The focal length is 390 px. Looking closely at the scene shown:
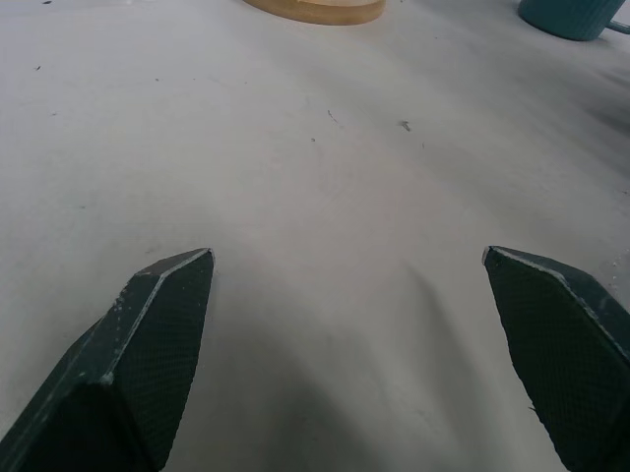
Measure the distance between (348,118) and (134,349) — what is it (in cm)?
15.7

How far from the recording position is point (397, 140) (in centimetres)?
18.6

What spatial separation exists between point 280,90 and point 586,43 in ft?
0.996

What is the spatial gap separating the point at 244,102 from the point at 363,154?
6.2 centimetres

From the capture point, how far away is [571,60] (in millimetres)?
302

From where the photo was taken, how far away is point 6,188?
0.412 feet

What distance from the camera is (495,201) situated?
6.64 inches

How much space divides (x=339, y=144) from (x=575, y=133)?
0.149 meters

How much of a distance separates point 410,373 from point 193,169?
0.105 meters

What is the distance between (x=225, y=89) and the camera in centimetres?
18.8

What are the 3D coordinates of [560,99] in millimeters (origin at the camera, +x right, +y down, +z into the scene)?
(158, -92, 250)

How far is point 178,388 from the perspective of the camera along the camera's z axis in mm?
75

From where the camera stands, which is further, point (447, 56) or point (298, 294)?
point (447, 56)

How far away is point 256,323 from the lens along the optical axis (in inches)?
4.39

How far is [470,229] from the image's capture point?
6.03 inches

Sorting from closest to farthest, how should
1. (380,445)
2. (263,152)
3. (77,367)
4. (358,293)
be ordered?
(77,367) < (380,445) < (358,293) < (263,152)

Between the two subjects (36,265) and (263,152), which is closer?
(36,265)

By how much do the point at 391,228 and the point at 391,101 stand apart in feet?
0.311

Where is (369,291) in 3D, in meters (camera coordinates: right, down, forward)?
(0.017, 0.017, 0.126)

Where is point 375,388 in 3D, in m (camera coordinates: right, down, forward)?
(0.016, 0.041, 0.106)

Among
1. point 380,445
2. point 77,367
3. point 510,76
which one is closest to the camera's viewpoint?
point 77,367

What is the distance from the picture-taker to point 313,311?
11.8cm

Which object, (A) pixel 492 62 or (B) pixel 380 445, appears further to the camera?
(A) pixel 492 62
